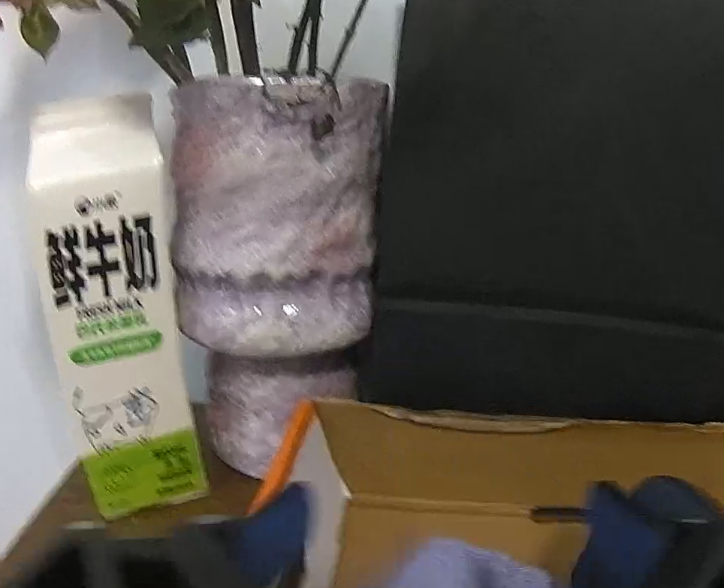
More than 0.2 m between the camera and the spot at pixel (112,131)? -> yep
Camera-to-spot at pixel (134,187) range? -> Approximately 0.256 m.
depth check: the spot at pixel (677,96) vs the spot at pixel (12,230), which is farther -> It would be the spot at pixel (12,230).
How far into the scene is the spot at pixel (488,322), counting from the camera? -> Close to 0.286 m.
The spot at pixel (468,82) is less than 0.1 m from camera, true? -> nope
